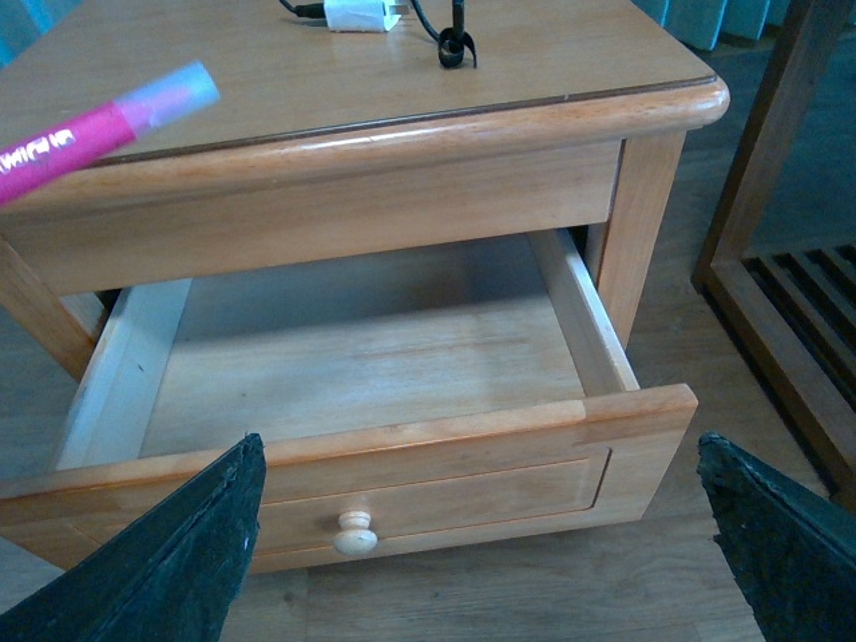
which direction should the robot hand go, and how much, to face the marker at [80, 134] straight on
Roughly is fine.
13 centimetres left and 4 centimetres up
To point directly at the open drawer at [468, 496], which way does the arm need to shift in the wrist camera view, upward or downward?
down
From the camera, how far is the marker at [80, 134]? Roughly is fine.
19 centimetres
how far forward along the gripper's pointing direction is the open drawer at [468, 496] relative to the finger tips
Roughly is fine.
14 centimetres
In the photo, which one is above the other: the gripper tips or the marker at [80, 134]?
the marker at [80, 134]
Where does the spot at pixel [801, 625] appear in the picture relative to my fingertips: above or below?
below
